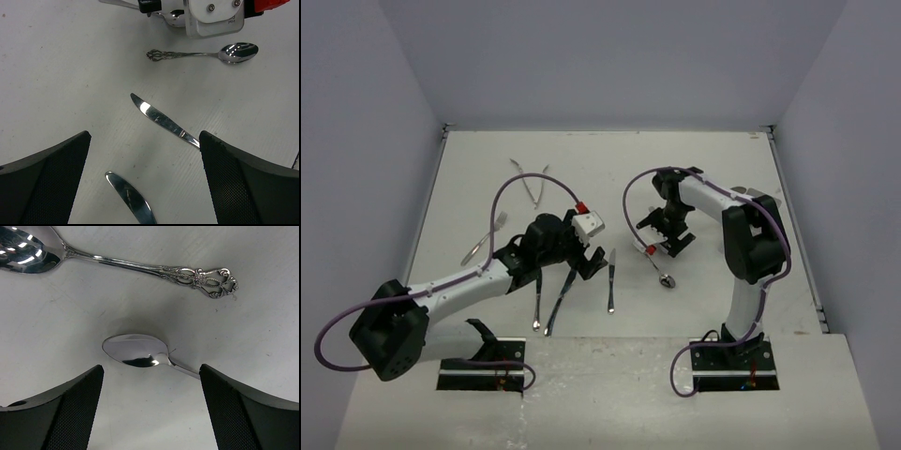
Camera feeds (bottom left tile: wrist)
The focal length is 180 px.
Gripper pointing at the ornate-handled spoon seen at (140, 266) with under 4 cm of offset from its axis?
A) No B) Yes
A)

With 4 cm more along my pointing direction, would I still be short of the ornate-handled spoon seen at (140, 266)?
A) Yes B) No
B)

Which way is the plain spoon seen at (140, 352) from the fingertips, left or right, and how far?
left 0.8 cm

